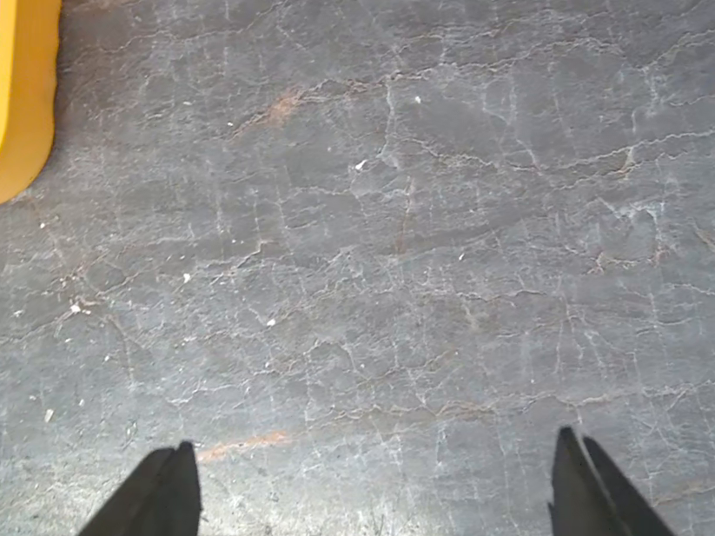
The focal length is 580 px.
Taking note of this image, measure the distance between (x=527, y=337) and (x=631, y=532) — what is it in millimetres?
254

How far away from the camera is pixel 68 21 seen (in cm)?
33.0

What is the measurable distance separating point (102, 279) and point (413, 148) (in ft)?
0.617

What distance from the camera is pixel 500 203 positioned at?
0.324m

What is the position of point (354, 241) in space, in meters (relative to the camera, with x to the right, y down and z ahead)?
(-0.001, -0.016, 0.328)

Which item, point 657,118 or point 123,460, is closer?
point 657,118

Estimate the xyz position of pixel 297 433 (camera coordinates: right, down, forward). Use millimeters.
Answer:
(-32, 80, 334)

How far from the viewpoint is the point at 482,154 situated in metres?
0.323

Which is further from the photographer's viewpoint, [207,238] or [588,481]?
[207,238]

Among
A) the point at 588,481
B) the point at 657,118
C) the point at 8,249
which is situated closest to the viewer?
the point at 588,481

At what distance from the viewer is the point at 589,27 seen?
0.317 m

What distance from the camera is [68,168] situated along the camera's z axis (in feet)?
1.098

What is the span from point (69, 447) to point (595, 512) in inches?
12.76

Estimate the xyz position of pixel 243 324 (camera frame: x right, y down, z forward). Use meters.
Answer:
(-0.063, 0.026, 0.333)

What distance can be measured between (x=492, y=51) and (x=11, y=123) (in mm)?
250

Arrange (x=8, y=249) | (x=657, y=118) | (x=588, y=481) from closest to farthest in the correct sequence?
(x=588, y=481), (x=657, y=118), (x=8, y=249)

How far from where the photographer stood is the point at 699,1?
0.314 meters

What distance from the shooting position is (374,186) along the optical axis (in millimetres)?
327

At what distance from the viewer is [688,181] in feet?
1.045

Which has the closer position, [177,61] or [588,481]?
[588,481]

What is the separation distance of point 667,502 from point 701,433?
0.125ft

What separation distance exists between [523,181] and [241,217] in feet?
0.524

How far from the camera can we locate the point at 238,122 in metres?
0.329
